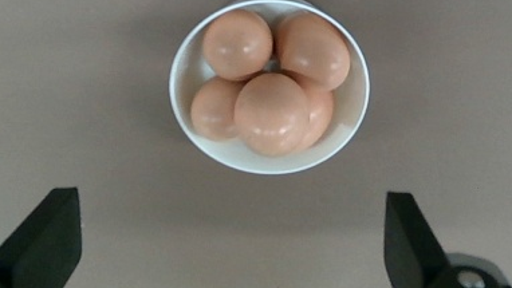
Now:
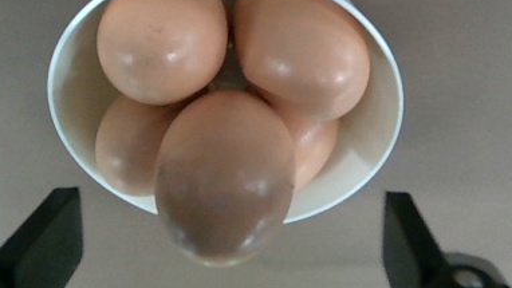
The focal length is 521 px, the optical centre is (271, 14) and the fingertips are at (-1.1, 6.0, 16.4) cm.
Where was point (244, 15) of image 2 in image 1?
[281, 34]
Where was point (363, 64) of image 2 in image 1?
[347, 60]
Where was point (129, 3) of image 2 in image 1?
[223, 22]
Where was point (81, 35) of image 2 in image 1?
[193, 41]
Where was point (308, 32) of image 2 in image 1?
[318, 41]
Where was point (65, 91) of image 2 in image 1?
[180, 75]
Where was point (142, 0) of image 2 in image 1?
[230, 21]
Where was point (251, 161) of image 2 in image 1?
[287, 104]
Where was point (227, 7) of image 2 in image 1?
[272, 30]
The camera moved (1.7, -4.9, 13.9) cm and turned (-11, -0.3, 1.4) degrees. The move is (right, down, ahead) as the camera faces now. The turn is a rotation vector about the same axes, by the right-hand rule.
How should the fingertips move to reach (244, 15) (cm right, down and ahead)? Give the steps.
Match in image 1: (281, 34)
Lens distortion: small
Without the rotation = (281, 34) rotated by (11, 0.3, -1.4) degrees = (283, -67)
Disparity in y = -67 − 15 = -82 px
Pixels from centre = -67 − 14 = -81 px
Depth = (focal length × move down − pixels from centre × move ahead) ÷ disparity = (521 × (-4.9) − (-81) × 13.9) ÷ (-82) = (-2552.9 − (-1125.9)) ÷ (-82) = -1427 ÷ (-82) = 17.4 cm
Right of the camera = (x − centre x) × depth ÷ focal length = (244 − 271) × 17.4 ÷ 521 = -0.9 cm
Down from the camera = (y − centre y) × depth ÷ focal length = (15 − 14) × 17.4 ÷ 521 = 0.0 cm
Offset = (right, down, depth) − fingertips = (-0.9, 0.0, 17.4) − (-1.1, 6.0, 16.4) = (0.2, -6.0, 1.0) cm
Would the fingertips close on that exact spot? no
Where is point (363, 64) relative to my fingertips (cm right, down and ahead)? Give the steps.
Match in image 1: (347, 60)
Lens distortion: small
Without the rotation = (347, 60) rotated by (11, 0.3, -1.4) degrees = (350, -42)
Disparity in y = -42 − 64 = -106 px
Pixels from centre = -42 − 14 = -56 px
Depth = (focal length × move down − pixels from centre × move ahead) ÷ disparity = (521 × (-4.9) − (-56) × 13.9) ÷ (-106) = (-2552.9 − (-778.4)) ÷ (-106) = -1774.5 ÷ (-106) = 16.7 cm
Right of the camera = (x − centre x) × depth ÷ focal length = (363 − 271) × 16.7 ÷ 521 = 2.9 cm
Down from the camera = (y − centre y) × depth ÷ focal length = (64 − 14) × 16.7 ÷ 521 = 1.6 cm
Offset = (right, down, depth) − fingertips = (2.9, 1.6, 16.7) − (-1.1, 6.0, 16.4) = (4.0, -4.4, 0.3) cm
Would the fingertips close on that exact spot? no
